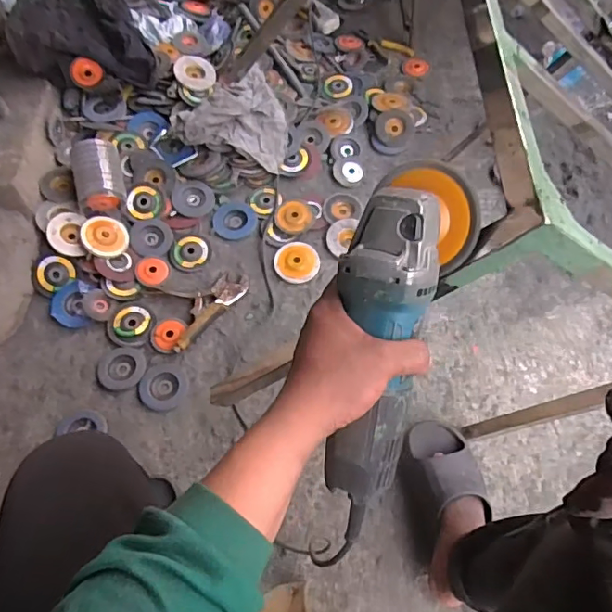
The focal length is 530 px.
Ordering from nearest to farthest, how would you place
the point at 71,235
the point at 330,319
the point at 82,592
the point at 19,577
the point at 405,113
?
1. the point at 82,592
2. the point at 330,319
3. the point at 19,577
4. the point at 71,235
5. the point at 405,113

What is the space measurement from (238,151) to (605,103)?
74.9cm

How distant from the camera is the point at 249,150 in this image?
4.062 ft

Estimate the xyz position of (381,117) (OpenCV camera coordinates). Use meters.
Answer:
(0.184, -0.460, 1.301)

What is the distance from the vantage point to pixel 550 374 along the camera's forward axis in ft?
3.375

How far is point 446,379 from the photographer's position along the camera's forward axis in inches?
40.19

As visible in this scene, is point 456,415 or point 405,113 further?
point 405,113

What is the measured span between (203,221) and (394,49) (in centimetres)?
71.8

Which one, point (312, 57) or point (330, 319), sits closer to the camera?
point (330, 319)

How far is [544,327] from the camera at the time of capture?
3.539 ft

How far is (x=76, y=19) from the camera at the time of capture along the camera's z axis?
1.221 m

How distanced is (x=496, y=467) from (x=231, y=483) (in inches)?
29.73

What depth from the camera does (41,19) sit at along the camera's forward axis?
1.174m

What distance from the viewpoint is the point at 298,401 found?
359 mm

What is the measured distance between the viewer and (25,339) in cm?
108.3

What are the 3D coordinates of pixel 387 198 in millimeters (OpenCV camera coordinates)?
(59, -78, 386)

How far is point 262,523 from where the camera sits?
1.087 ft

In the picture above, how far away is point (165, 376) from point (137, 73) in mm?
746

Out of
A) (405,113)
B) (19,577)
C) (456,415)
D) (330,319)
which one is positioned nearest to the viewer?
(330,319)

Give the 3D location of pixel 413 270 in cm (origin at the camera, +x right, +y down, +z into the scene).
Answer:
(7.4, -2.5, 36.9)

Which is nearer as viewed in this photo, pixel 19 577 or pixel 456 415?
pixel 19 577

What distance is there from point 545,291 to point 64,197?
1059 mm

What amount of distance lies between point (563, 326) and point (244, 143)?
80.3 centimetres
